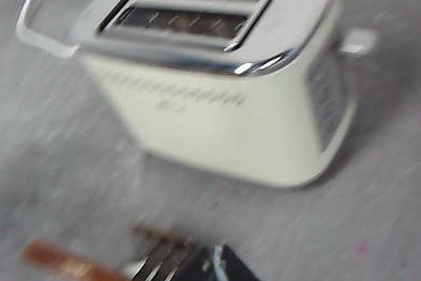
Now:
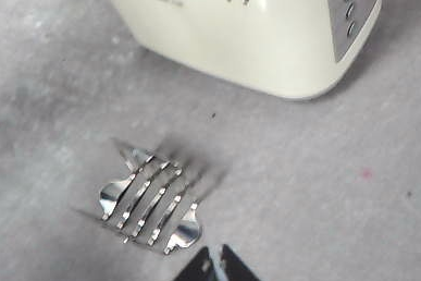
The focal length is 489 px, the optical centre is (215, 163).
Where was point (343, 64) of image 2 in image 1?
[327, 155]
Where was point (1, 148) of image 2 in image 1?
[12, 249]
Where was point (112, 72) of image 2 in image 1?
[119, 173]
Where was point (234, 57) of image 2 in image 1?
[233, 150]
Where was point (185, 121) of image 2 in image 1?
[189, 213]
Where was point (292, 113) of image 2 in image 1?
[287, 200]
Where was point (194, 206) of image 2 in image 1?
out of view
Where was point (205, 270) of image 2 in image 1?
on the gripper
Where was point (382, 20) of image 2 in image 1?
[358, 118]
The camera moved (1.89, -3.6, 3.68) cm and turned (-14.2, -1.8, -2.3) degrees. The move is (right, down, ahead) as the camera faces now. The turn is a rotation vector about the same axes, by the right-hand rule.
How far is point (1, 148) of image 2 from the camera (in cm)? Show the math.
Same point in image 1: (12, 249)
Lens distortion: small
Corrected for the turn = (12, 249) rotated by (14.2, 1.8, 2.3) degrees = (31, 119)
Disparity in x = 31 − 1 = 30 px
Pixels from centre = 31 − 215 = -184 px
Depth = (focal length × move right − pixels from centre × move ahead) ÷ disparity = (489 × 1.89 − (-184) × 3.68) ÷ 30 = (924.21 − (-677.12)) ÷ 30 = 1601.33 ÷ 30 = 53.4 cm
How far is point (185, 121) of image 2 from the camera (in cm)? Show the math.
Same point in image 1: (189, 213)
Lens distortion: small
Corrected for the turn = (189, 213) rotated by (14.2, 1.8, 2.3) degrees = (205, 90)
Disparity in y = 90 − 121 = -31 px
Pixels from centre = 90 − 163 = -73 px
Depth = (focal length × move down − pixels from centre × move ahead) ÷ disparity = (489 × (-3.6) − (-73) × 3.68) ÷ (-31) = (-1760.4 − (-268.64)) ÷ (-31) = -1491.76 ÷ (-31) = 48.1 cm
